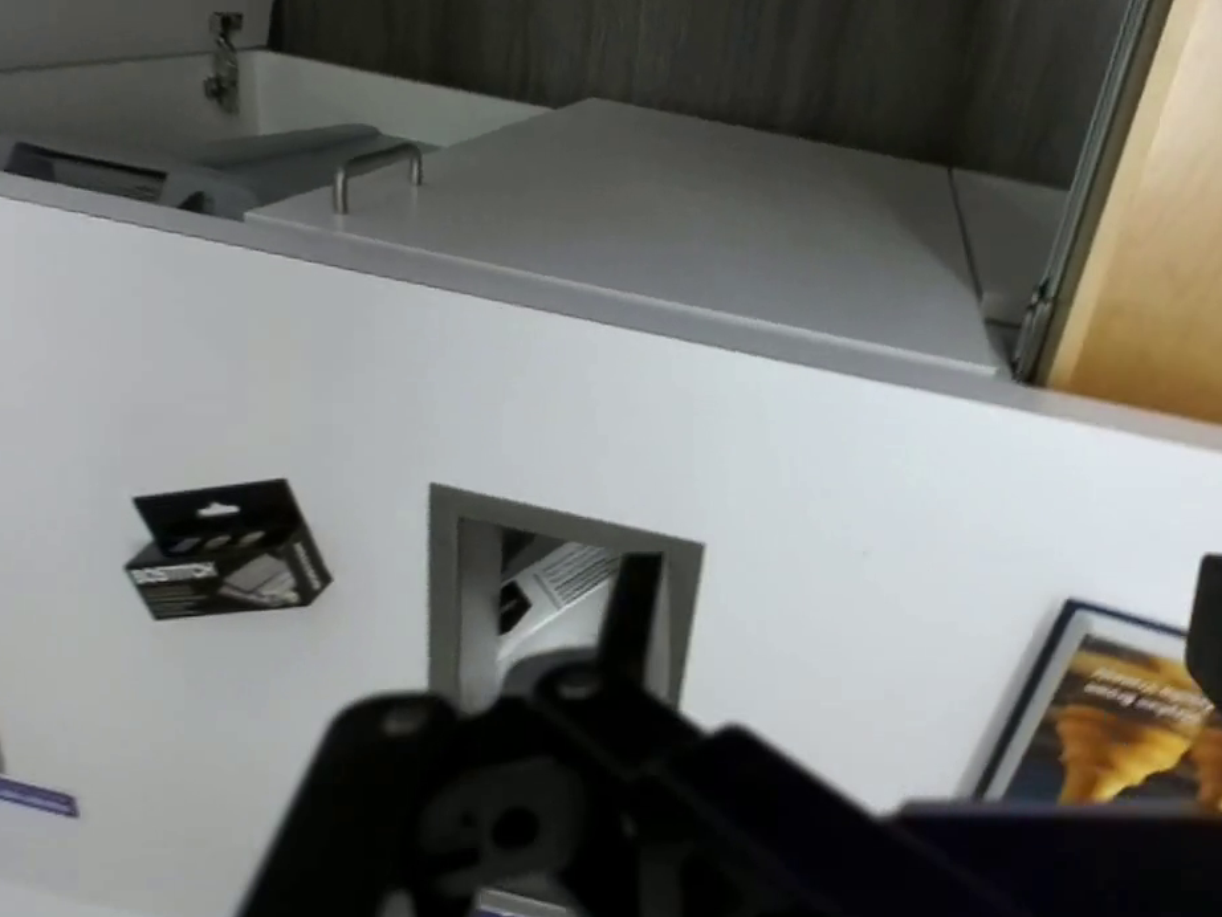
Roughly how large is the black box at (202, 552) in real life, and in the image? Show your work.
Physical size ≈ 10.9 cm
Opposite edges: (131, 561), (314, 540)
Size in the image = √((314 - 131)² + (561 - 540)²) = 184 px
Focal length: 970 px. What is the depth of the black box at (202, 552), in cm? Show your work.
Distance from the camera = focal length · physical size / size in the image = 970 · 10.9 / 184 = 57.5 cm
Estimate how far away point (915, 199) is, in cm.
94.8
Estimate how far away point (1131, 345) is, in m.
0.622
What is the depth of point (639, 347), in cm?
50.2
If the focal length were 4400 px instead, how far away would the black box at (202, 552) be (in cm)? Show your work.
Distance from the camera = focal length · physical size / size in the image = 4400 · 10.9 / 184 = 260.7 cm
